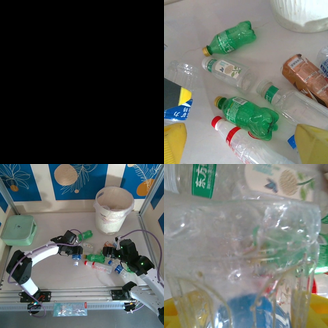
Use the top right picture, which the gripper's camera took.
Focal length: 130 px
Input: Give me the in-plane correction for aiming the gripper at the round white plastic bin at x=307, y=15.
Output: 0.142 metres to the right and 0.071 metres up
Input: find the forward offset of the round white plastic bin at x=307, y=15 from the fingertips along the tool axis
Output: 0.246 metres
